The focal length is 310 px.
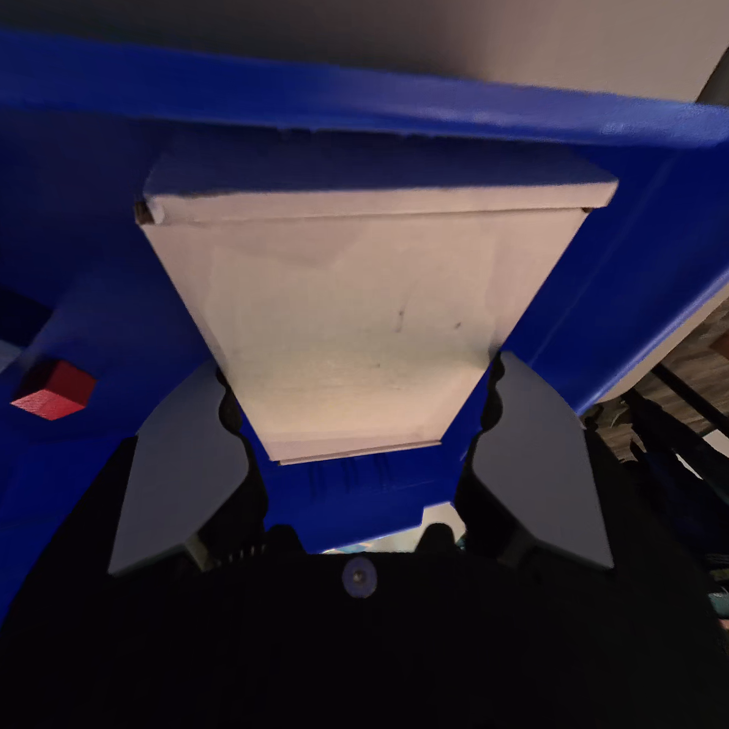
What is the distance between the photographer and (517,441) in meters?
0.08

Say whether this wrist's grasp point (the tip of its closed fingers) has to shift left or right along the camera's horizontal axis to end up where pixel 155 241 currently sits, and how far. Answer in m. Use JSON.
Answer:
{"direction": "left", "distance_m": 0.045}

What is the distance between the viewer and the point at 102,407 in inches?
7.37

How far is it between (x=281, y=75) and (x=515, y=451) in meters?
0.09

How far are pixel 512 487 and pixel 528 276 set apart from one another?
2.44 inches

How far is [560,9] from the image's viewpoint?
0.11 m

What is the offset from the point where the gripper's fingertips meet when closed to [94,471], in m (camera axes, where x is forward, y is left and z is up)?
(0.047, 0.168, -0.074)

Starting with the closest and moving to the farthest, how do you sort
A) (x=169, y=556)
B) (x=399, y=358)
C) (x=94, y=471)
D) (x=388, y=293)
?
(x=169, y=556), (x=388, y=293), (x=399, y=358), (x=94, y=471)

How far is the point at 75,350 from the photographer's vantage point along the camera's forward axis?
15.6cm

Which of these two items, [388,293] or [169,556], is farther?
[388,293]

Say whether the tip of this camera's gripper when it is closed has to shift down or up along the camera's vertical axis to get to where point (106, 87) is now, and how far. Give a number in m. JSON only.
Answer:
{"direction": "up", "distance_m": 0.028}

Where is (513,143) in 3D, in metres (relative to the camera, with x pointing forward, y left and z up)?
(0.080, -0.039, 0.057)

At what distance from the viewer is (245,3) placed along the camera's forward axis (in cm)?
9.0

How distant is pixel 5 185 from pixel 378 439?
0.18m

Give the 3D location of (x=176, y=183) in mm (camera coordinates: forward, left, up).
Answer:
(62, 38, 36)

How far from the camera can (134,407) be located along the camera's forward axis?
0.632 ft

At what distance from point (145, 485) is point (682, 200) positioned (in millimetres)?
145

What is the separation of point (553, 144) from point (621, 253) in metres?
0.04

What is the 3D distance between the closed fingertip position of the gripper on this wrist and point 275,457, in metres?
0.08

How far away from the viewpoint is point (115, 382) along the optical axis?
0.18 meters

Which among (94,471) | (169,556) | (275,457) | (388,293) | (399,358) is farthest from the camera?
(94,471)

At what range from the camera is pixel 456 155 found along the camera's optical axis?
2.95 inches

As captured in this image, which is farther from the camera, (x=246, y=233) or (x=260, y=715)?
(x=246, y=233)

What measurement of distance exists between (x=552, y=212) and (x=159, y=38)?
124 millimetres

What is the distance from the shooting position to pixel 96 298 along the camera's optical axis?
0.457 feet

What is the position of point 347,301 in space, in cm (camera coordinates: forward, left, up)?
(9.0, 0.5, 1.9)

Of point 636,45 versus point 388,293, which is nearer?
point 388,293
